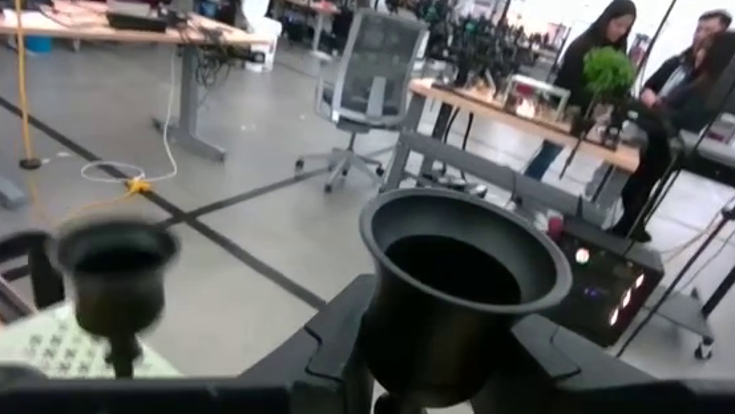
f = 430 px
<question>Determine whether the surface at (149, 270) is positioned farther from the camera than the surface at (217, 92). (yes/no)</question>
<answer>no</answer>
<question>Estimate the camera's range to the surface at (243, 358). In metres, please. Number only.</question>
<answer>1.53</answer>
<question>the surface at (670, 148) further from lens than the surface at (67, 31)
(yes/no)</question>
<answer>yes</answer>
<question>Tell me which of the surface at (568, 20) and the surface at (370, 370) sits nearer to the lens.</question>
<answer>surface at (370, 370)</answer>
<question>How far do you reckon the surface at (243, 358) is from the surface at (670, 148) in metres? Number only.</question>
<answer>2.25</answer>
